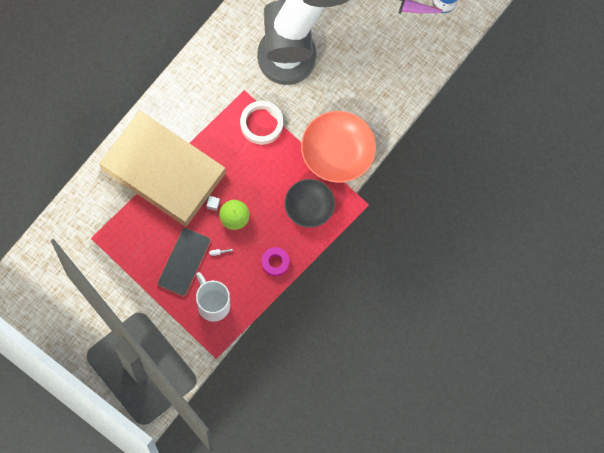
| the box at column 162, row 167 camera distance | 3.90m. |
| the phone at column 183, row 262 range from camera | 3.88m. |
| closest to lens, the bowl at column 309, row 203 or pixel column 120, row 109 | The bowl at column 309, row 203. |
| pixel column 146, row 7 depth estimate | 4.74m. |
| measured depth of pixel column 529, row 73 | 4.72m. |
